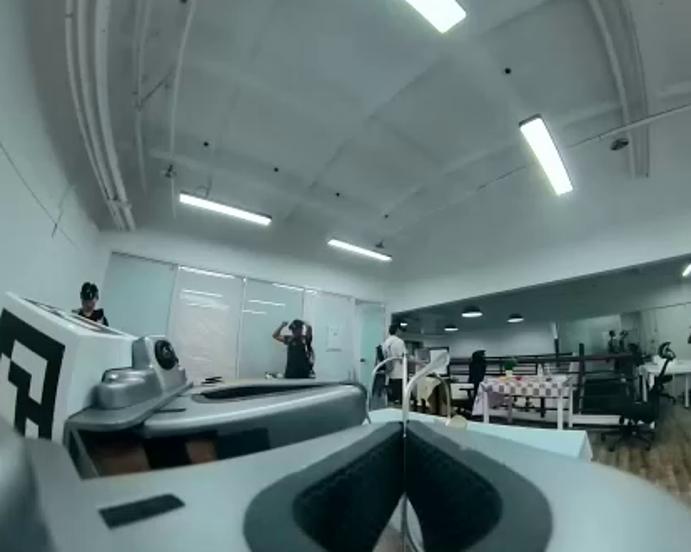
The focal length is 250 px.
Which one is less deep in the scene, the surface at (256, 147) or the surface at (466, 125)?
The surface at (466, 125)
Which would the camera see as farther away: the surface at (596, 157) or the surface at (239, 267)?
The surface at (239, 267)
What's the distance from my viewpoint to the surface at (172, 299)?
Approximately 371cm
